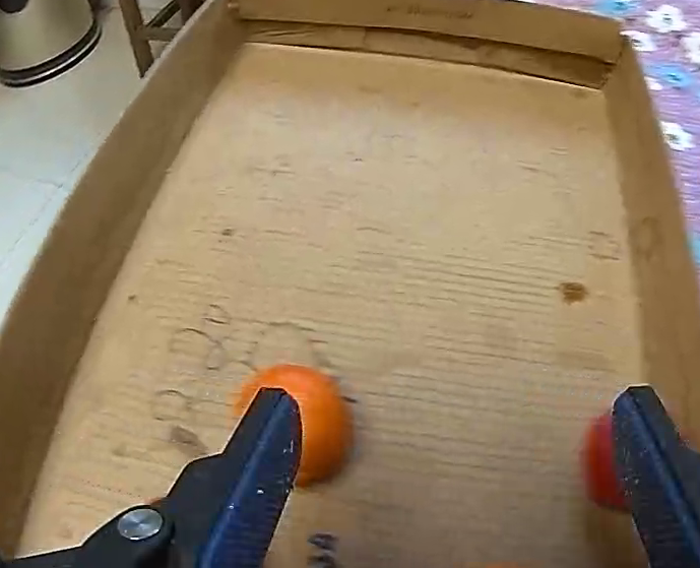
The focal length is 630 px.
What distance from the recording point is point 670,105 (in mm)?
284

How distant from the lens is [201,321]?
211 mm

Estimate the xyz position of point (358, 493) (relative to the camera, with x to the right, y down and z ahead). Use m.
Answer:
(0.001, 0.060, 0.174)

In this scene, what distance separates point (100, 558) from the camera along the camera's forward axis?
0.241 feet

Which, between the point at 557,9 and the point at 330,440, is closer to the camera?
the point at 330,440

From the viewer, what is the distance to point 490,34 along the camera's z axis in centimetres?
28.4

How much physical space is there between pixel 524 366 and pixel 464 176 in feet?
0.292

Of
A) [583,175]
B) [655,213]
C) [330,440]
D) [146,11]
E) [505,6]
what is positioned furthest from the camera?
[146,11]

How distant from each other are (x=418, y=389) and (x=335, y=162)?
0.107m

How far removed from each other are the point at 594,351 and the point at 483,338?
3.9 cm

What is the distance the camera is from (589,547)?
16.1cm

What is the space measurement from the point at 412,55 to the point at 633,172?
0.128 m

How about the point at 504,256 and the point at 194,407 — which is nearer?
the point at 194,407

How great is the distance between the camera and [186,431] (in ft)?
0.613

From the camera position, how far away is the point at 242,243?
0.230 metres

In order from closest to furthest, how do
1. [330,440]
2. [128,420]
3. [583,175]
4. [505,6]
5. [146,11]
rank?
[330,440] < [128,420] < [583,175] < [505,6] < [146,11]

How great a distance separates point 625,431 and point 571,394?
91mm

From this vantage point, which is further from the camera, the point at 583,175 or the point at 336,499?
the point at 583,175

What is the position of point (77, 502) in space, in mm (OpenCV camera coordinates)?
(-86, 68, 174)

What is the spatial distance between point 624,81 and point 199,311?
0.213 metres

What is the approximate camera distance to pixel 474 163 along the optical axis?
0.835 feet

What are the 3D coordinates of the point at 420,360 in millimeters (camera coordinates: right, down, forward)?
(22, 25, 200)

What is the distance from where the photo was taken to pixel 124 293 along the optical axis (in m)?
0.218
